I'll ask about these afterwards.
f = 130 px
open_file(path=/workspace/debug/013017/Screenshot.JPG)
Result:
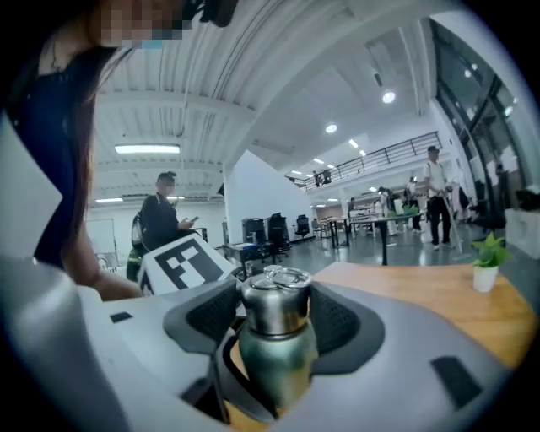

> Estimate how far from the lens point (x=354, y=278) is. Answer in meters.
0.6 meters.
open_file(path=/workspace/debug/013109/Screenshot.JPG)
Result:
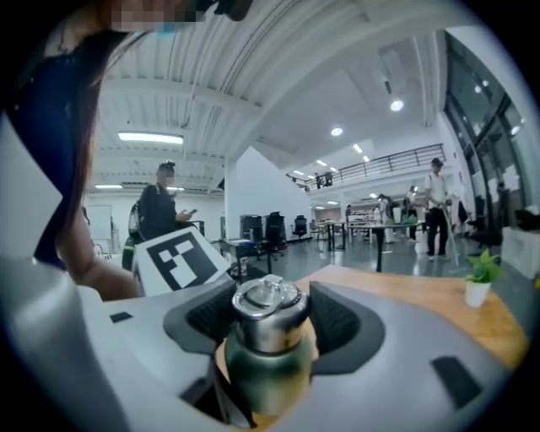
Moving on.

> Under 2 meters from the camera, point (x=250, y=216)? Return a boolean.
False
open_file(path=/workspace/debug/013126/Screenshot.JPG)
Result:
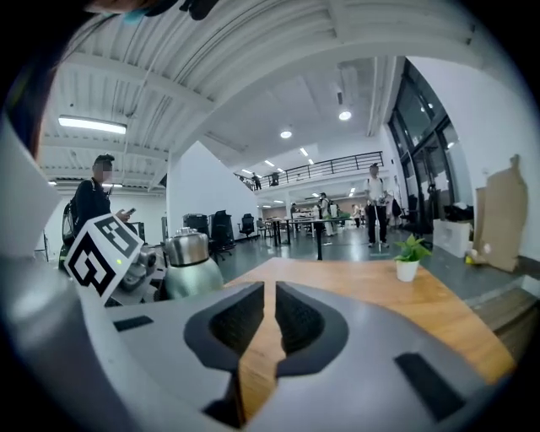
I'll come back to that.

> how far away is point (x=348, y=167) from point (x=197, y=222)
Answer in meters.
5.8 meters.
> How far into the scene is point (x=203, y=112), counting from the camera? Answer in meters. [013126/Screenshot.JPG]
1.4 meters.
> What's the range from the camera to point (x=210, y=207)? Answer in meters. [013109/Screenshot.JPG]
4.0 meters.
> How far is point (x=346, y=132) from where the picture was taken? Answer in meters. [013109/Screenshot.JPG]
3.0 meters.
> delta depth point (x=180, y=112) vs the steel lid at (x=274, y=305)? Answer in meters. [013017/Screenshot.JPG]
1.2 meters.
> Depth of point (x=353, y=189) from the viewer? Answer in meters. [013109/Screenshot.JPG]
4.7 meters.
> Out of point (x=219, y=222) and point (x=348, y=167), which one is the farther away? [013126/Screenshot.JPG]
Point (x=348, y=167).
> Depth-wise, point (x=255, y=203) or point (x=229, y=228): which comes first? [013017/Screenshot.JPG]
Point (x=229, y=228).
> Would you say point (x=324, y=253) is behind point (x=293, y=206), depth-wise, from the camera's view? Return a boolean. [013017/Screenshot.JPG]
False
